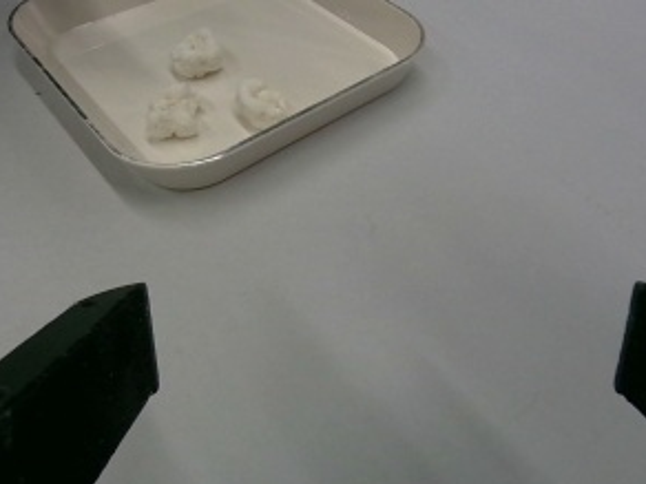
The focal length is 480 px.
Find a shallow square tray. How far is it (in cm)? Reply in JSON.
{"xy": [328, 49], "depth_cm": 23.7}
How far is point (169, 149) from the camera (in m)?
0.191
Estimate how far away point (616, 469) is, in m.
0.129
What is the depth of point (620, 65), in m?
0.243
